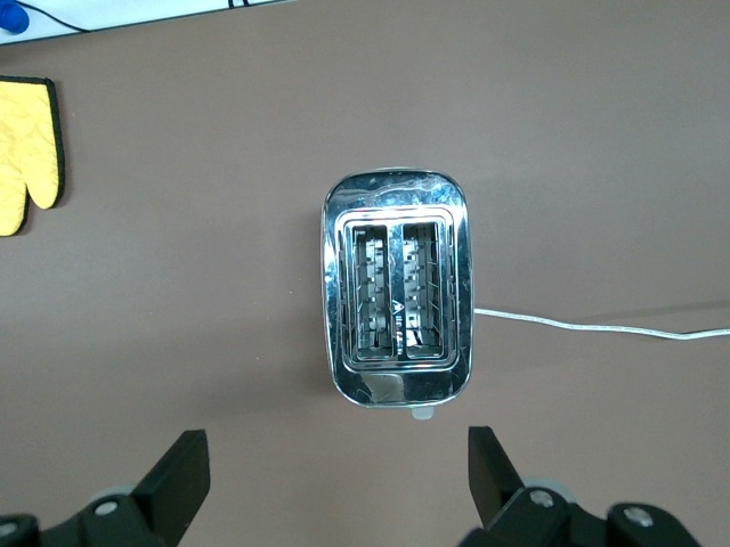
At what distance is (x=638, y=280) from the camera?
62.2 cm

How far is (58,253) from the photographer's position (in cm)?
64.0

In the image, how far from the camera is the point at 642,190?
61.4 cm

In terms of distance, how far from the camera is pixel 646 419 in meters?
0.635

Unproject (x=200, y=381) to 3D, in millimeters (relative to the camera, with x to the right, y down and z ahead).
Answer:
(-247, 156, 648)

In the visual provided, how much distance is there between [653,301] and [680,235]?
0.328 feet

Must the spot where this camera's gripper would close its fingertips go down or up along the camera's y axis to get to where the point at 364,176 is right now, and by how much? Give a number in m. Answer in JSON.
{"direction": "up", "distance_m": 0.161}

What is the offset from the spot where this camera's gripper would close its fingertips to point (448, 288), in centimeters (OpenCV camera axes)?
(9.5, -4.6, 29.6)

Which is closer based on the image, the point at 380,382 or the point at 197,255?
the point at 380,382

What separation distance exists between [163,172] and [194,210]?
0.070 m

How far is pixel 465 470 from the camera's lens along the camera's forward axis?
64.7 centimetres

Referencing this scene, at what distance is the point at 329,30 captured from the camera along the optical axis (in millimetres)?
612

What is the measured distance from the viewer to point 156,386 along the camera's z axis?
0.650 metres

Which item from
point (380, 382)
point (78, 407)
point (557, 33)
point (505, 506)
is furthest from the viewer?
point (78, 407)

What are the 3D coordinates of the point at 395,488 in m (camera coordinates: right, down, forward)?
(0.041, 0.316, 0.652)

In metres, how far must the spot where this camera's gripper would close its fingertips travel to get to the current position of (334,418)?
0.508

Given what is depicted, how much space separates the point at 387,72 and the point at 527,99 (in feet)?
0.653

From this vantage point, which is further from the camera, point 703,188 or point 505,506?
point 703,188

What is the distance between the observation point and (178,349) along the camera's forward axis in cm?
64.6

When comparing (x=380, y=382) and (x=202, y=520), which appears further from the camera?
(x=202, y=520)

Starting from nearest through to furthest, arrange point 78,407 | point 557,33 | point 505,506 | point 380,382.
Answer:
1. point 505,506
2. point 380,382
3. point 557,33
4. point 78,407

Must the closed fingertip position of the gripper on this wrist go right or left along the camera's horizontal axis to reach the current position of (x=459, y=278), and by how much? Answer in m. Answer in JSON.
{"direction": "right", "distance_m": 0.104}

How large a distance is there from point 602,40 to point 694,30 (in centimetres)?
12.1

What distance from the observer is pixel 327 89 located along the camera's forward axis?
61.7 centimetres

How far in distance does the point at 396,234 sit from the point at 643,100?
43.6 cm

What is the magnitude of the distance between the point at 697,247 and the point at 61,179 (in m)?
0.907

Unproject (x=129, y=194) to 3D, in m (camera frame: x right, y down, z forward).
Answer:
(-0.344, -0.117, 0.633)
